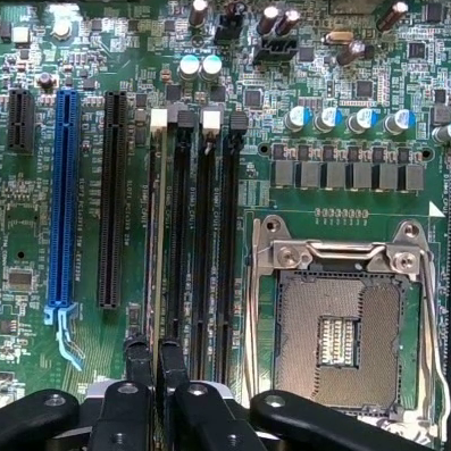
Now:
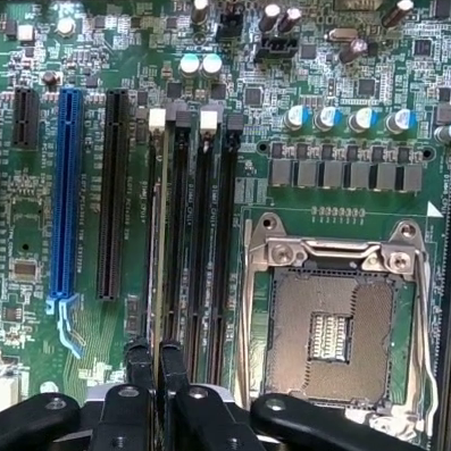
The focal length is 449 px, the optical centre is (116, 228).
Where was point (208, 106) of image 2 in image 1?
[209, 107]
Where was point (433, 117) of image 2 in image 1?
[430, 118]
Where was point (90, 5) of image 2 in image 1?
[86, 7]
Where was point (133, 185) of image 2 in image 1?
[133, 189]
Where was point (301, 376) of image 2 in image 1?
[310, 383]
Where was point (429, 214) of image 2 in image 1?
[431, 213]
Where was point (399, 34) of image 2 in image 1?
[393, 38]
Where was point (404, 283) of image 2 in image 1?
[410, 284]
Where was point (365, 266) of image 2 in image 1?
[370, 267]
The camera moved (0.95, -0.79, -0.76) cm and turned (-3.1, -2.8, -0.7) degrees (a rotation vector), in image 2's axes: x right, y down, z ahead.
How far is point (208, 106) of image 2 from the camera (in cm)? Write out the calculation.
Match in image 1: (209, 107)
Lens distortion: small
Without the rotation = (209, 107) rotated by (3.1, 2.8, 0.7) degrees = (236, 80)
Disparity in x = 236 − 208 = 28 px
Pixels from centre = 236 − 116 = 120 px
Depth = (focal length × move right − pixels from centre × move ahead) / disparity = (449 × 0.95 − 120 × (-0.76)) / 28 = (426.55 − (-91.2)) / 28 = 517.75 / 28 = 18.5 cm
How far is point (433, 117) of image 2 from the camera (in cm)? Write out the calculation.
Match in image 1: (430, 118)
Lens distortion: too large to triangulate
Depth by eye ≈ 18.2 cm
